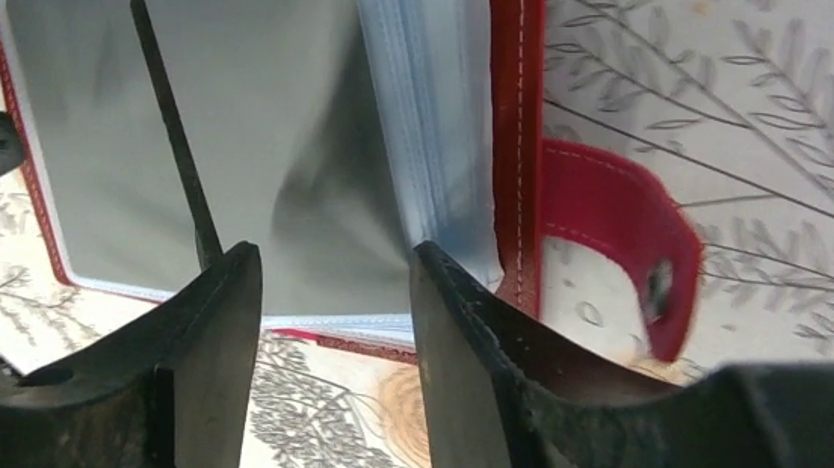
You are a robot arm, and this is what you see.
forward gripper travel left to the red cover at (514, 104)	14 mm
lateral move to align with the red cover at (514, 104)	right by 36 mm
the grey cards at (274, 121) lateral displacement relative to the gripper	left by 14 mm
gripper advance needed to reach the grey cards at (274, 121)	23 mm
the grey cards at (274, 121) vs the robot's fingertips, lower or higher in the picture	higher
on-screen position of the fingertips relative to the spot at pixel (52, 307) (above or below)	above
